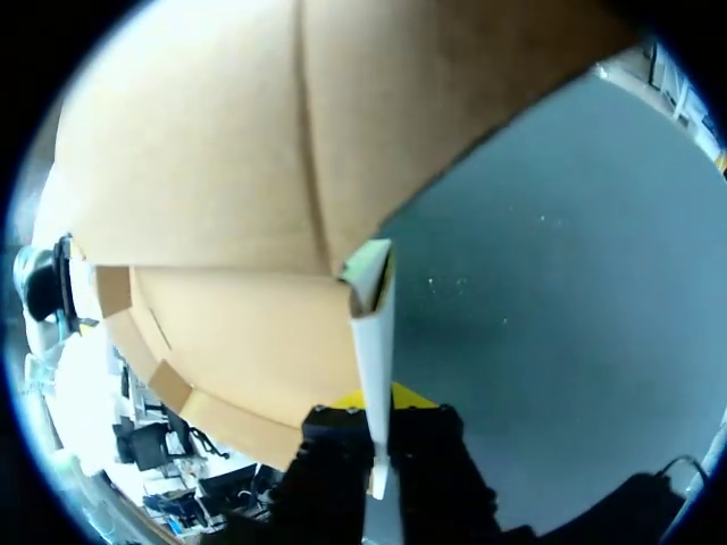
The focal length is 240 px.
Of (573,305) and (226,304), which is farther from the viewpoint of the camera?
(573,305)

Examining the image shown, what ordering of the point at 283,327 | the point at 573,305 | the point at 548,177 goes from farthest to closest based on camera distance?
the point at 548,177
the point at 573,305
the point at 283,327

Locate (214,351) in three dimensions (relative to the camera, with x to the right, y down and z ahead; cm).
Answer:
(-11.1, 4.0, 12.8)

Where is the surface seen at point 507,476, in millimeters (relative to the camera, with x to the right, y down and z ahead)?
(98, 143, 122)

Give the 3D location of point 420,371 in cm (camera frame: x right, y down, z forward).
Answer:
(3.1, 6.1, 17.1)

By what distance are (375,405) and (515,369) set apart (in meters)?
0.126

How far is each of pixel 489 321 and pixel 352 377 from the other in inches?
4.08

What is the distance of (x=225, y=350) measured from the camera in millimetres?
124

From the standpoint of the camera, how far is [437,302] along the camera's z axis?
176mm

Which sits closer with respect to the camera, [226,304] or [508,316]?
[226,304]

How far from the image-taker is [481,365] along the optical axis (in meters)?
0.153

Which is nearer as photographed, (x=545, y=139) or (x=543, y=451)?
(x=543, y=451)

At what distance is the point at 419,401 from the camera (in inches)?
3.49

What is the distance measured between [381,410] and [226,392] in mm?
159

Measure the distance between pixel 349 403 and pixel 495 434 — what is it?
0.409ft

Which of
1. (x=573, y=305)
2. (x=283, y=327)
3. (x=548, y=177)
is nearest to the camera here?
(x=283, y=327)

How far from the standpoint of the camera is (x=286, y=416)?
5.67 inches

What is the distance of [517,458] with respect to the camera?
123mm

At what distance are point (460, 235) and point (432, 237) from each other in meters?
0.024

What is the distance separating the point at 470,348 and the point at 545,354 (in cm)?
5.7

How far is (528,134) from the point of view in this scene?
164 mm

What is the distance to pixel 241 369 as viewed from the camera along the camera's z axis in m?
0.129

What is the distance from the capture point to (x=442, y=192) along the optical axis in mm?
192
